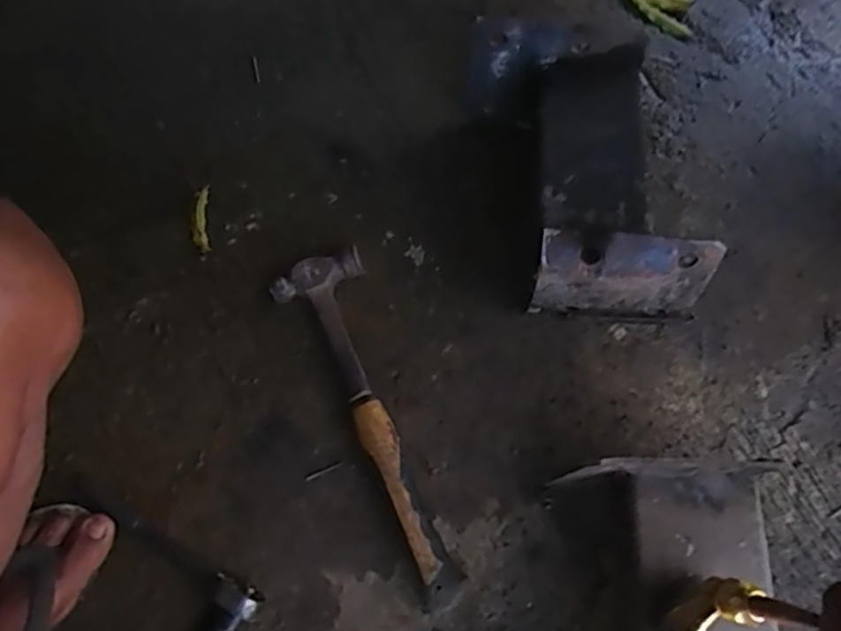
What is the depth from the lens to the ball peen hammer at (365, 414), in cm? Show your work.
Edge pixels: (318, 257), (427, 585)
Real span parallel to the image plane ≈ 31.0 cm
Span in the image = sqrt((427 - 318)^2 + (585 - 257)^2) = 346 px
Focal length ≈ 670 px
Depth = focal length * real span / span in the image = 670 * 31.0 / 346 = 60.0 cm
